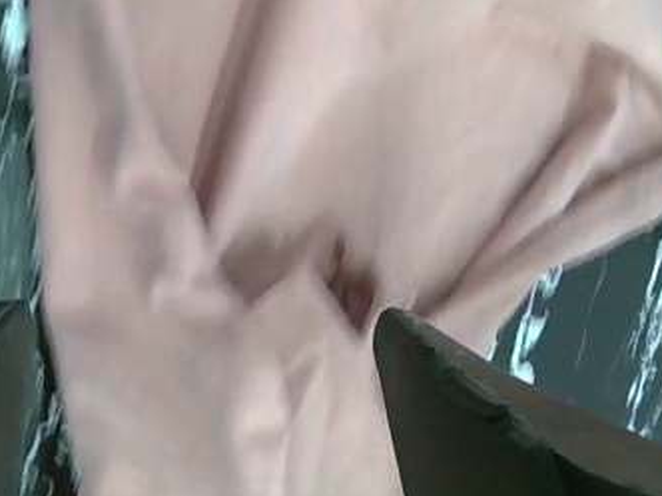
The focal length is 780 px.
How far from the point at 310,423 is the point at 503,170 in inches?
6.67

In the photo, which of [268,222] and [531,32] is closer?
[268,222]

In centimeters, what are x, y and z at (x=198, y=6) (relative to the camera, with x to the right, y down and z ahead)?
(-4.3, -7.9, 24.9)

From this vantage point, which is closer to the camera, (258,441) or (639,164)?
(258,441)

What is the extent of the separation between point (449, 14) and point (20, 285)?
0.199 metres

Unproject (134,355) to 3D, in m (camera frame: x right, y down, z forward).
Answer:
(-0.063, 0.035, 0.245)

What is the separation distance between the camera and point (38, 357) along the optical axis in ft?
0.827

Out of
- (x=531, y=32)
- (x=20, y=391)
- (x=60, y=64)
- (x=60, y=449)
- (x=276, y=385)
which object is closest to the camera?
(x=20, y=391)

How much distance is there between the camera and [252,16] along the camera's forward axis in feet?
0.867

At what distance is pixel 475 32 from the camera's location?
1.098ft

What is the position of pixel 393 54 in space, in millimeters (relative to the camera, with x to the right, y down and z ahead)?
(24, -76, 309)

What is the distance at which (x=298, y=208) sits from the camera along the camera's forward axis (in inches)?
11.93

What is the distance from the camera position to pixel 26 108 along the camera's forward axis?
0.223 meters

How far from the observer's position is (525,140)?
0.380 metres

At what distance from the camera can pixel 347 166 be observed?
312 mm

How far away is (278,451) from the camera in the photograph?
243mm

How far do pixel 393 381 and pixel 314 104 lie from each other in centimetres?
16.8

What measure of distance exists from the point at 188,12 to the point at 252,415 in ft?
0.425

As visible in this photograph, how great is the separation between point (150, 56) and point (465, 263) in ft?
0.639

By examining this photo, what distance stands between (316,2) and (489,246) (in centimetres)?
16.8

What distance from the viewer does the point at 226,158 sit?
0.890ft

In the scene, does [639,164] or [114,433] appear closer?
[114,433]

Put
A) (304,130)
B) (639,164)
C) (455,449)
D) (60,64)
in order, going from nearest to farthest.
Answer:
(455,449), (60,64), (304,130), (639,164)
